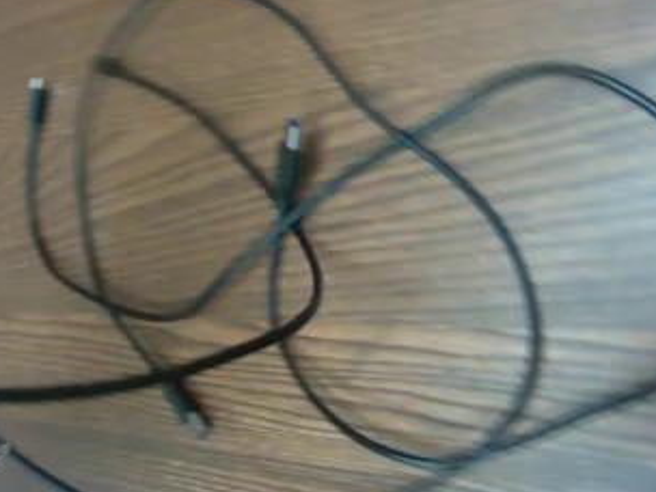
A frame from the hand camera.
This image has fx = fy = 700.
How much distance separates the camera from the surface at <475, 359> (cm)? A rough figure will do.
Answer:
Approx. 33cm
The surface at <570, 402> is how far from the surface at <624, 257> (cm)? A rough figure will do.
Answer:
Approx. 7cm
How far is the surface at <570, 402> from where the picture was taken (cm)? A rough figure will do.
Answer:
Approx. 30cm
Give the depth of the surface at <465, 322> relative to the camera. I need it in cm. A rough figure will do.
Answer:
Approx. 33cm
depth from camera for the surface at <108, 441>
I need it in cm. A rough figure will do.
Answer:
Approx. 44cm
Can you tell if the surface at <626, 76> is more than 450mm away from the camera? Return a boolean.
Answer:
False
